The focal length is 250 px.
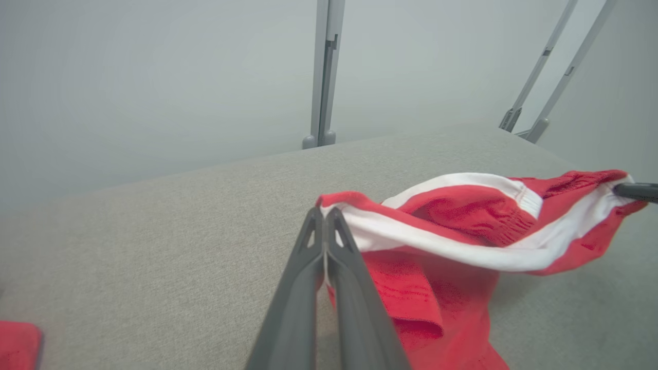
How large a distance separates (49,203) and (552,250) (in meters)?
0.54

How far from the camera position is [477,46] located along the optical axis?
2.764 ft

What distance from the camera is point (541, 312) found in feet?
0.82

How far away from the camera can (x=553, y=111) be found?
1.03 meters

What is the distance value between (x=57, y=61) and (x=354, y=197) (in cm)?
60.5

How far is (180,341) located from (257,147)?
22.20 inches

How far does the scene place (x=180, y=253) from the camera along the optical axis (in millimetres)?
260

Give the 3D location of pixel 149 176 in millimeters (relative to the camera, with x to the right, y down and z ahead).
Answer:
(-431, -46, 598)

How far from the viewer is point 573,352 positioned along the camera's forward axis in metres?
0.23

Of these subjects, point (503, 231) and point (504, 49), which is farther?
point (504, 49)

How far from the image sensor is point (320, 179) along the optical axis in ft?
1.24

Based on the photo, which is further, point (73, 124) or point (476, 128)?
point (476, 128)

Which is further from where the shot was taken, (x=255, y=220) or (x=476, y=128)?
(x=476, y=128)

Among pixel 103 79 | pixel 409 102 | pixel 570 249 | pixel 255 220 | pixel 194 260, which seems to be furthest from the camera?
pixel 409 102

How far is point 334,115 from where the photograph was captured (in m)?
0.77

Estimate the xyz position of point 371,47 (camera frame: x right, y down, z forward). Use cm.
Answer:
(11.5, -40.6, 68.3)

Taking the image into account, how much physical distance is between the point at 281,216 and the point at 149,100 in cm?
43.0

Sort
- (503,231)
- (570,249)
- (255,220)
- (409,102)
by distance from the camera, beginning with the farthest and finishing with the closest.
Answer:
(409,102)
(255,220)
(570,249)
(503,231)

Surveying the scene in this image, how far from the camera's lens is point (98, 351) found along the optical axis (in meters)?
0.19

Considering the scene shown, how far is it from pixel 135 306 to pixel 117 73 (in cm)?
46.7

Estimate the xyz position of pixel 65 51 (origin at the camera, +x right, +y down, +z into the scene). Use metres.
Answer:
(-0.451, -0.247, 0.402)

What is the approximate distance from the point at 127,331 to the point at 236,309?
0.286 feet

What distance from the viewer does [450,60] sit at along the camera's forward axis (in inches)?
32.68
